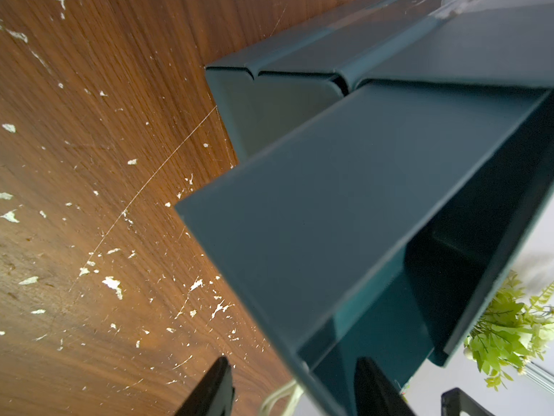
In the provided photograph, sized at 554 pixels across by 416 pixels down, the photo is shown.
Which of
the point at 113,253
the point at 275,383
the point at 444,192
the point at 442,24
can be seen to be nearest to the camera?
the point at 444,192

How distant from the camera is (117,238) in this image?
0.215 m

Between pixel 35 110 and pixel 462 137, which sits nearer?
pixel 462 137

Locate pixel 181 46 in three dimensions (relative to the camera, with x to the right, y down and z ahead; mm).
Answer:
(-71, -114, 196)

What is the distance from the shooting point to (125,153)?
0.198 m

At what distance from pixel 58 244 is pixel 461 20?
0.294m

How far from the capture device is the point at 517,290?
19.30 inches

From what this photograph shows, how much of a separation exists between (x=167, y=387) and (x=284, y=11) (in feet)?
1.410

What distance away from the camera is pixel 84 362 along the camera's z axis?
235 millimetres

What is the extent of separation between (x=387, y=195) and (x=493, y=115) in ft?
0.145

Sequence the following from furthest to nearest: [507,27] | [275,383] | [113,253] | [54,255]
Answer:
[275,383]
[113,253]
[54,255]
[507,27]

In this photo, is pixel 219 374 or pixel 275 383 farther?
pixel 275 383

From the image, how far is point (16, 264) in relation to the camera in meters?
0.180

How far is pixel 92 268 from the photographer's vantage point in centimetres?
21.2

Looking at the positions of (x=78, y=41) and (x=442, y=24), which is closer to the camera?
(x=442, y=24)

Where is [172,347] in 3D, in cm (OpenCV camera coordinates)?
(-12.8, 16.2, 29.9)

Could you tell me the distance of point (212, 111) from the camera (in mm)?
227

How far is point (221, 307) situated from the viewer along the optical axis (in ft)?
1.072

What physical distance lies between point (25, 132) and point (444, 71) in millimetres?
227

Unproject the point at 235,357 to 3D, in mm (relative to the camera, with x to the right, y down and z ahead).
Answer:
(-67, 232, 392)

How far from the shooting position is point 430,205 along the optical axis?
0.061m

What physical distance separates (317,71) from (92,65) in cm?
15.1

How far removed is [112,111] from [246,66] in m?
0.102
